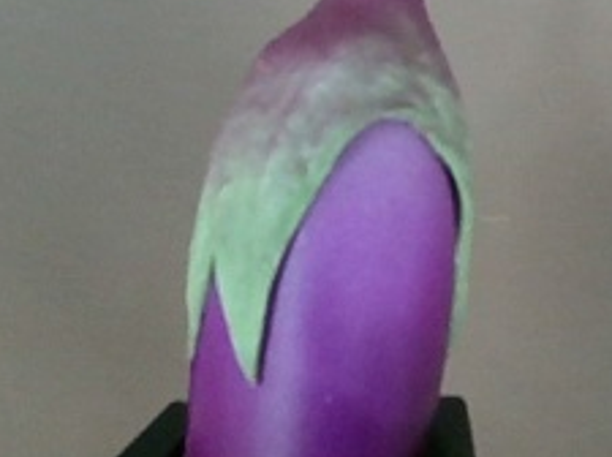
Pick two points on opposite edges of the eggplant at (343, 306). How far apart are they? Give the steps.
Actual span ≈ 3.2 cm
Endpoints: (189, 290), (454, 318)
Span in the image = √((454 − 189)² + (318 − 290)²) = 266 px
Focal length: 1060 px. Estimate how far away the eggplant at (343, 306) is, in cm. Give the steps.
Depth = focal length × actual span ÷ span in the image = 1060 × 3.2 ÷ 266 = 12.8 cm
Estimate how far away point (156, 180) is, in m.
0.274
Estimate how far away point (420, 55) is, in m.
0.126
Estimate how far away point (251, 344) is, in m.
0.119
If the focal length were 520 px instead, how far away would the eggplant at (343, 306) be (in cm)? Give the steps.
Depth = focal length × actual span ÷ span in the image = 520 × 3.2 ÷ 266 = 6.3 cm
